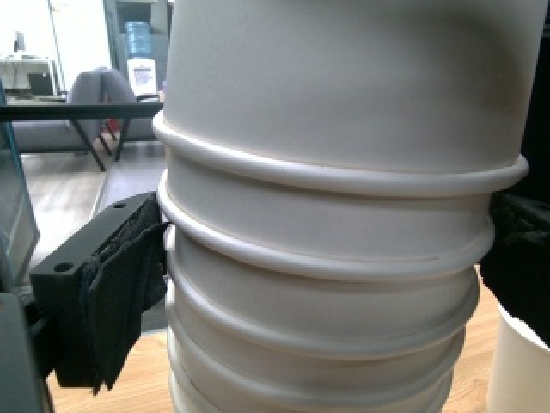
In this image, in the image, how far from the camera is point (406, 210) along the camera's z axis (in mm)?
59

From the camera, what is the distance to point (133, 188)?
8.956 ft

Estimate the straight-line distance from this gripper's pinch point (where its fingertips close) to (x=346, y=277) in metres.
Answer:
0.053

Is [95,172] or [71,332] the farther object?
[95,172]

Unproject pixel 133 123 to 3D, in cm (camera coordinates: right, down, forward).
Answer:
(-129.2, -76.1, 341.7)

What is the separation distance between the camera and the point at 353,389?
0.232 ft

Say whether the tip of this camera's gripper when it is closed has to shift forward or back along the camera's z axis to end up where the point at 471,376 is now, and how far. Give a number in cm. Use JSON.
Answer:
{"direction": "forward", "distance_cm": 25.4}

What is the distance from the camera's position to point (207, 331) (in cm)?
7.4

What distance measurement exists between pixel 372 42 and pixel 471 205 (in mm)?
34

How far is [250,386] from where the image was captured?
0.234ft

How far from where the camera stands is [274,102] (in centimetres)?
5.7

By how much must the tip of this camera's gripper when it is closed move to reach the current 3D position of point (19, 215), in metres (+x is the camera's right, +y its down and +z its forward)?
(-1.124, 0.035, 1.521)

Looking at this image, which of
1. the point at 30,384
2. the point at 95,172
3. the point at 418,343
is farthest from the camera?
the point at 95,172

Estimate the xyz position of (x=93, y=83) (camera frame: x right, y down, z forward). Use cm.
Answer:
(-147.5, -100.1, 304.5)

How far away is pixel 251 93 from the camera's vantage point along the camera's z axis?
0.058 metres

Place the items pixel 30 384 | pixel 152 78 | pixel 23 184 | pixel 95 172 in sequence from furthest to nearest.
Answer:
pixel 152 78, pixel 95 172, pixel 23 184, pixel 30 384

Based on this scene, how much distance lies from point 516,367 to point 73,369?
1.048 ft

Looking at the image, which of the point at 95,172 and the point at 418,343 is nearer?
the point at 418,343

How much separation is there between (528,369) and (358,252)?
29.6 centimetres

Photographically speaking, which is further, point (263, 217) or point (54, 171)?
point (54, 171)

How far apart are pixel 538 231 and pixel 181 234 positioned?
0.254 ft

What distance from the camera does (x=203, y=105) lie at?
63 millimetres

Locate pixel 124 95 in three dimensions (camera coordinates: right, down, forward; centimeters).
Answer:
(-132.1, -97.6, 329.1)

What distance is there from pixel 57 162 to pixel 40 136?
54.3 centimetres

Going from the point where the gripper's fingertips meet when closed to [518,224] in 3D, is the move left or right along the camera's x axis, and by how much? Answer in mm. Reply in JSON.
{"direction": "right", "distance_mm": 43}

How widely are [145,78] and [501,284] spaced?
185.63 inches

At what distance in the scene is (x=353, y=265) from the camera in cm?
5.9
